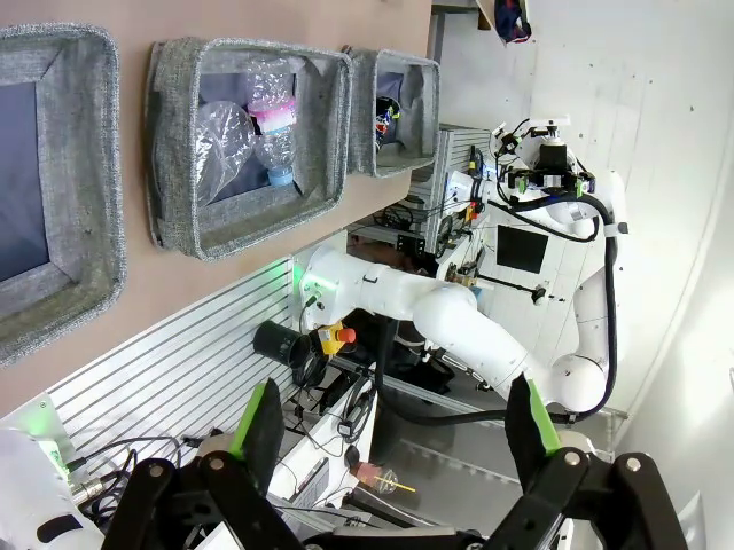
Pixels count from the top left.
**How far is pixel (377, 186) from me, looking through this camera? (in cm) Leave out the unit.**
89.2

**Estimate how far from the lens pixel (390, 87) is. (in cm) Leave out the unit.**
78.6

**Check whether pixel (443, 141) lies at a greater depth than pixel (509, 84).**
No.

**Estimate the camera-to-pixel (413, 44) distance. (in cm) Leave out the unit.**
83.3

